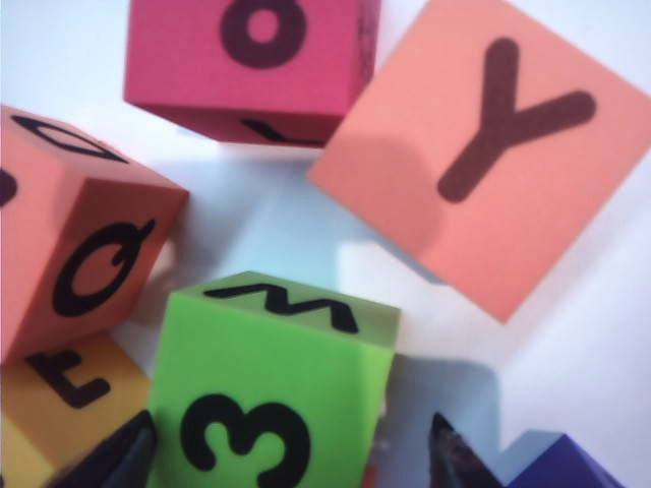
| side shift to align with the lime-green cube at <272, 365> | Left: 0.4 cm |
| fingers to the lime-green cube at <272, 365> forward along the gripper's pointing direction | 0.9 cm |
